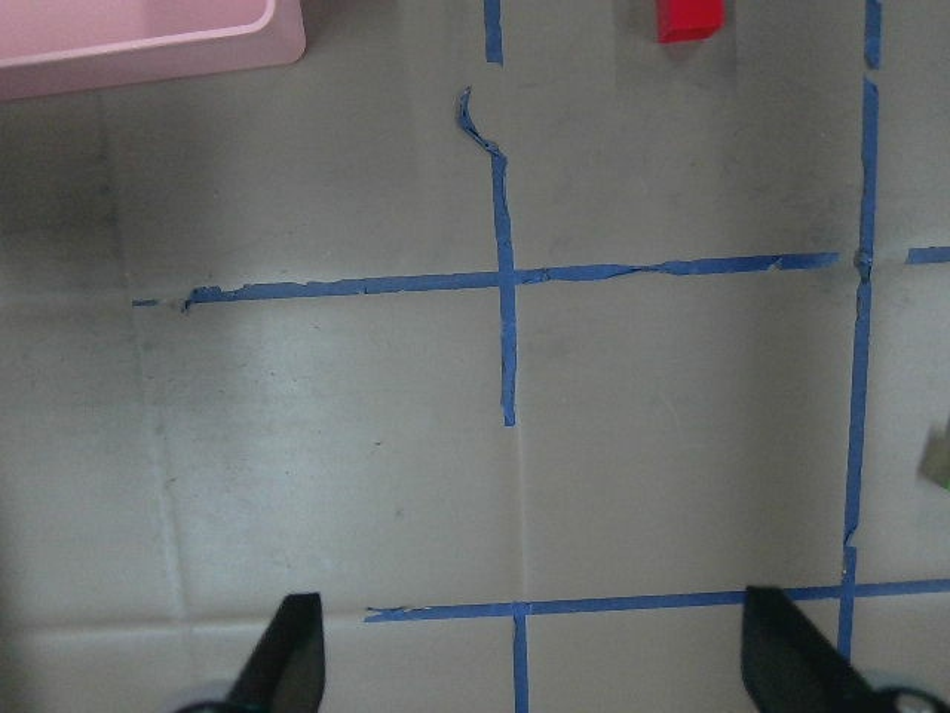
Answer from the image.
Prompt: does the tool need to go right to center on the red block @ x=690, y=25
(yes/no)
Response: yes

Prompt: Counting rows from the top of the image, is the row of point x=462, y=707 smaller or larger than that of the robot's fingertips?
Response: larger

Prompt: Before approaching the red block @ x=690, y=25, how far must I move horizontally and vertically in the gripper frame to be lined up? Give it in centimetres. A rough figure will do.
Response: 11 right and 22 up

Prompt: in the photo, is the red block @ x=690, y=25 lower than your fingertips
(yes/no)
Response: no

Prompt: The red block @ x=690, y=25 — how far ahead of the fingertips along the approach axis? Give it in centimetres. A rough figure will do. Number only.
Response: 27

